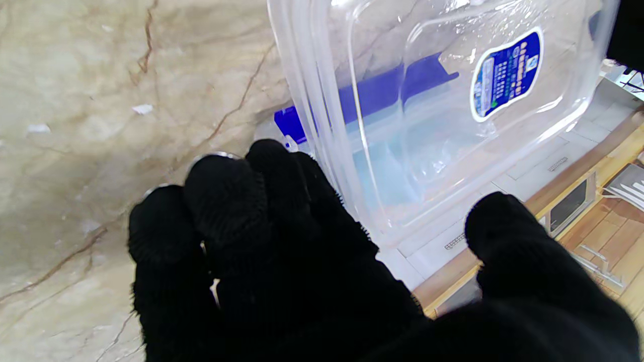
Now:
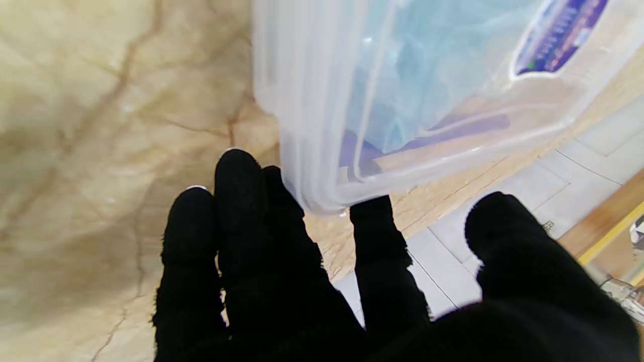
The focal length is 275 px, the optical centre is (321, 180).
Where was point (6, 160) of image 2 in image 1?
[140, 176]
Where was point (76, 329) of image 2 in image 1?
[125, 294]
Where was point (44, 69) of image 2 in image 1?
[178, 130]
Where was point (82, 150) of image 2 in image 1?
[179, 171]
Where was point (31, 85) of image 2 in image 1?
[169, 138]
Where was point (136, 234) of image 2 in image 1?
hidden
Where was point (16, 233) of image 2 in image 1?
[124, 219]
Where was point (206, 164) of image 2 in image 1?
hidden
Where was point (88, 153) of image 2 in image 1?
[181, 173]
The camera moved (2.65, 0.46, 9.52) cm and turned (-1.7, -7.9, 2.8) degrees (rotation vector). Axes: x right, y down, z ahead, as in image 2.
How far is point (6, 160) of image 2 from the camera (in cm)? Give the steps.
In image 1: (140, 176)
Lens distortion: too large to triangulate
Depth by eye ≈ 10.4 cm
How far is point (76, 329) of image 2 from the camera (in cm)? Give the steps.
In image 1: (125, 294)
Lens distortion: small
Without the rotation = (125, 294) rotated by (1.7, 7.9, -2.8) degrees = (184, 284)
Parallax in x = 184 − 76 = 108 px
Pixels from centre = 184 − 321 = -137 px
Depth = (focal length × move right − pixels from centre × move ahead) ÷ parallax = (275 × 2.65 − (-137) × 9.52) ÷ 108 = (728.75 − (-1304.24)) ÷ 108 = 2032.99 ÷ 108 = 18.8 cm
